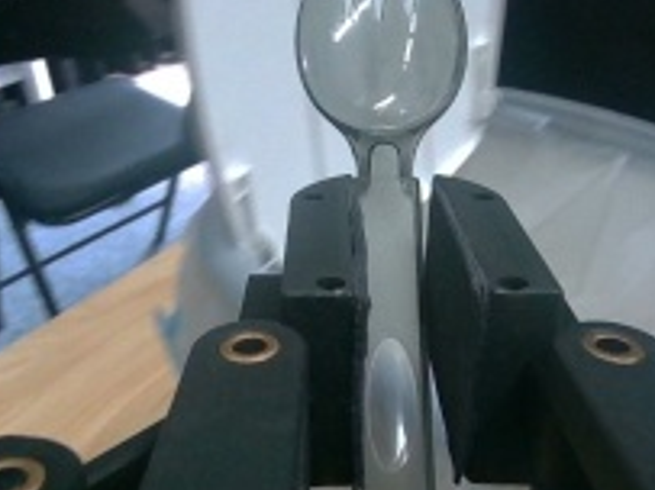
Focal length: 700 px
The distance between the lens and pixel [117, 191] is 44 inches.
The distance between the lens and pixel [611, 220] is 12 inches.
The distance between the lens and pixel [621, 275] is 13 inches.
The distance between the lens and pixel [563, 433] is 3 inches.
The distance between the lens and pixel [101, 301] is 23 inches.
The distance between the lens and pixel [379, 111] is 5 inches.
